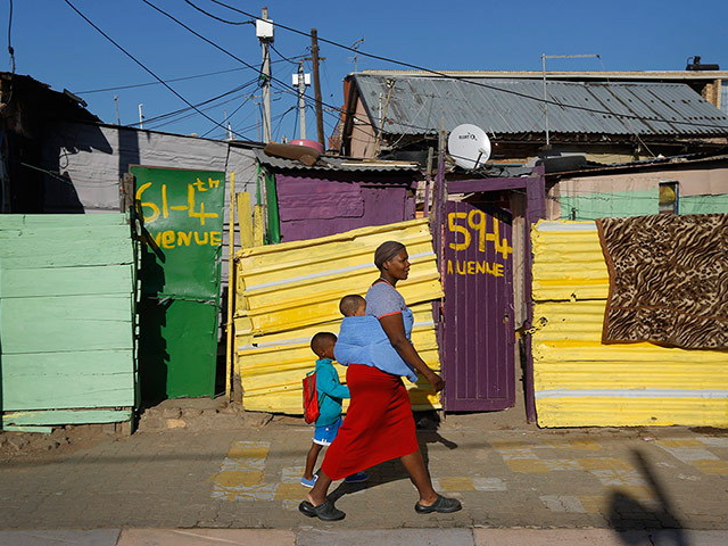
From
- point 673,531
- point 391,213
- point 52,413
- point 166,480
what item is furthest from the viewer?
point 391,213

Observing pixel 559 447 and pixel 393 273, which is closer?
pixel 393 273

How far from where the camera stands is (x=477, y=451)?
234 inches

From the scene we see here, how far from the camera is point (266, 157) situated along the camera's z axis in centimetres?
758

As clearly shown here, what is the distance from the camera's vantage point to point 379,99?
1953 cm

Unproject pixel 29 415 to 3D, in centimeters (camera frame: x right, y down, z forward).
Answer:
(-302, 129, 614)

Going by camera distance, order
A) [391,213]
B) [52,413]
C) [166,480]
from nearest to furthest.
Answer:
1. [166,480]
2. [52,413]
3. [391,213]

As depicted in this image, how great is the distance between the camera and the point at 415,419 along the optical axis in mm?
6724

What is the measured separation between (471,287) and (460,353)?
686 mm

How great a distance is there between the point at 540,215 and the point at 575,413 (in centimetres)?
193

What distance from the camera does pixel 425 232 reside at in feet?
21.9

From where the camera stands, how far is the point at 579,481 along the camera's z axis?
16.7 ft

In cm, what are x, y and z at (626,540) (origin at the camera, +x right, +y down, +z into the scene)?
(161, 164, 412)

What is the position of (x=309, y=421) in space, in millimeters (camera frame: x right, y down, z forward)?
(-391, 1073, 4892)

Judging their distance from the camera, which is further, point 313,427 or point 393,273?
point 313,427

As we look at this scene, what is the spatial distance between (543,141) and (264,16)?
8.25m

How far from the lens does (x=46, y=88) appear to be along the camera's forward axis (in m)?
8.37

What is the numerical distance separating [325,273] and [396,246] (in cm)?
221

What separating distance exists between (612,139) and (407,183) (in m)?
11.9

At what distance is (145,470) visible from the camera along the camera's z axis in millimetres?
5395

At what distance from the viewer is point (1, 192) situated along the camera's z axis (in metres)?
7.03

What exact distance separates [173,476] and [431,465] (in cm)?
205

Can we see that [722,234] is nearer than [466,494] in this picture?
No
